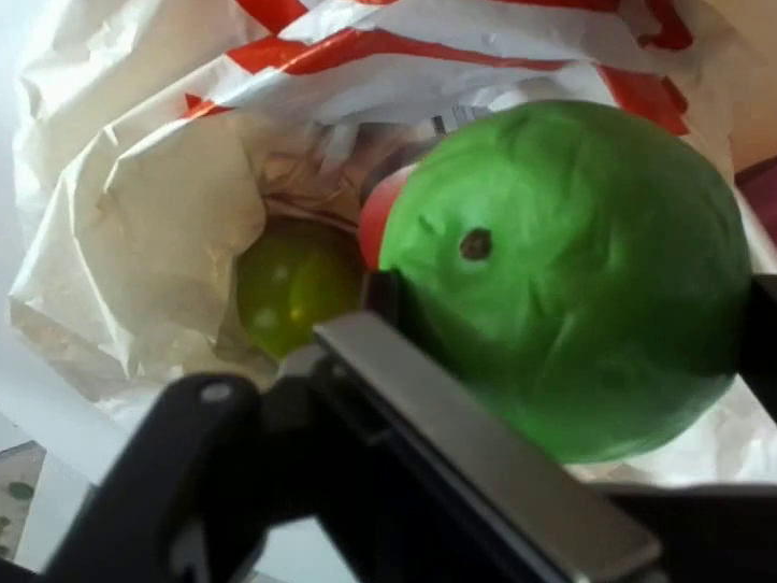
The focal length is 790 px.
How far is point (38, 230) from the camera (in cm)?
35.5
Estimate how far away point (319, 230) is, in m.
0.386
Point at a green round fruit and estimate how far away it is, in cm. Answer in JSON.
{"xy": [565, 249], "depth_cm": 13.3}
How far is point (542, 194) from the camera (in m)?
0.138
